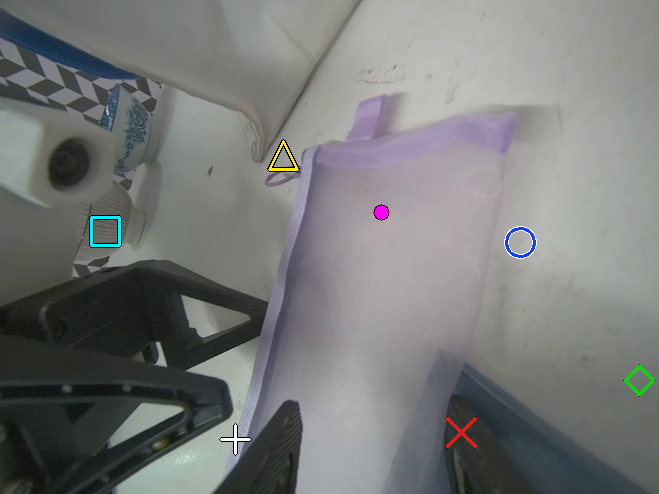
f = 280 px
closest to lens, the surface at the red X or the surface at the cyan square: The surface at the red X
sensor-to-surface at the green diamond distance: 64mm
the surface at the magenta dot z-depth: 131mm
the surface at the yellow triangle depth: 208mm
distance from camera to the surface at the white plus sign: 84mm
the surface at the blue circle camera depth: 90mm
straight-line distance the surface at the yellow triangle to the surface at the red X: 188mm
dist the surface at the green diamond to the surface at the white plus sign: 113mm
